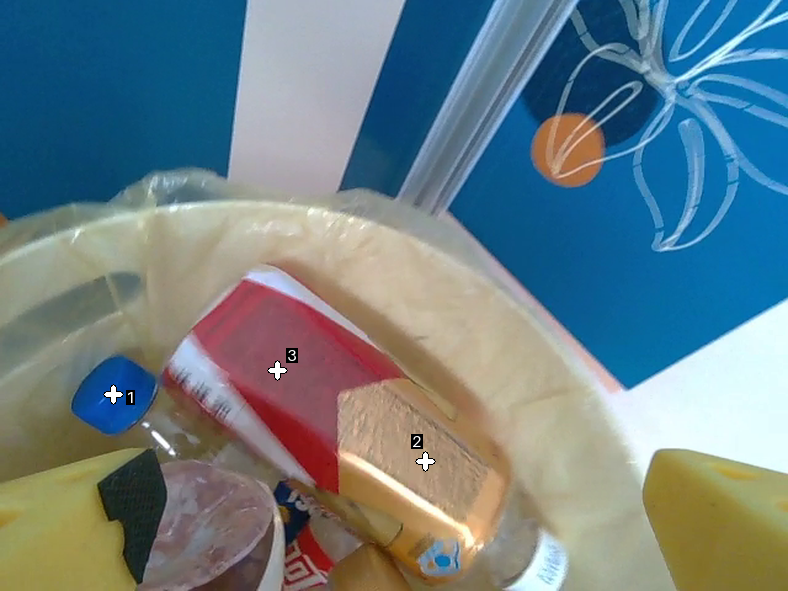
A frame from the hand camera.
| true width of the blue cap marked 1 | 29 mm |
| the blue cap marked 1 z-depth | 200 mm |
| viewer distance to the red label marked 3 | 176 mm |
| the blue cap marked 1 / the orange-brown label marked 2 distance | 132 mm |
